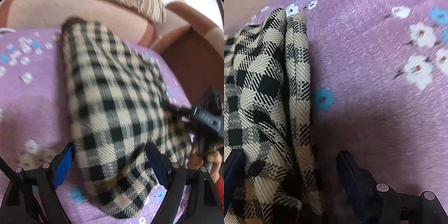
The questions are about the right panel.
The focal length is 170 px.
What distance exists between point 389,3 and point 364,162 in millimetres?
156

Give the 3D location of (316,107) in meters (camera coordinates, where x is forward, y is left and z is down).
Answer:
(0.152, 0.017, -0.004)

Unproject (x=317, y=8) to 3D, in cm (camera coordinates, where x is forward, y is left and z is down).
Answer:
(20.2, 1.7, -13.9)

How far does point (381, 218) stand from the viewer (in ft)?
0.20

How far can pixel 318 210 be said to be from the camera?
10.7 cm

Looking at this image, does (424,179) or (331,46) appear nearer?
(424,179)

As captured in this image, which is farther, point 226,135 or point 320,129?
point 320,129

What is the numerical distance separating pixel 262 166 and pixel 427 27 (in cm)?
16.8

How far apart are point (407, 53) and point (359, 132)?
7.5 centimetres

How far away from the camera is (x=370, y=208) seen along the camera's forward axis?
0.07 m

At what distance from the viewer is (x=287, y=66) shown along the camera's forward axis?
0.385ft

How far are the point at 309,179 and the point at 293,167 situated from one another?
0.01 meters

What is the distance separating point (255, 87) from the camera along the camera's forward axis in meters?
0.10

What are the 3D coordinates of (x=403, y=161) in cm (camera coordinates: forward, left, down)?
(10.6, -4.7, 3.2)

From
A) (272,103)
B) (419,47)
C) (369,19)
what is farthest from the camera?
(369,19)

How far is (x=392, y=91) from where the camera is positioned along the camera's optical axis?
4.94 inches

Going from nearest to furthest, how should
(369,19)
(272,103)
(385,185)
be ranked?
(385,185) < (272,103) < (369,19)

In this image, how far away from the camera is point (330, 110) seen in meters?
0.14

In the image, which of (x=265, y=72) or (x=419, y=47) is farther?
(x=419, y=47)

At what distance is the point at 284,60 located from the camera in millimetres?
119

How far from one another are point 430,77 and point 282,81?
0.11 metres

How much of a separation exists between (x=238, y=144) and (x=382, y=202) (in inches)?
3.85

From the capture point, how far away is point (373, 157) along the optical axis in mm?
116
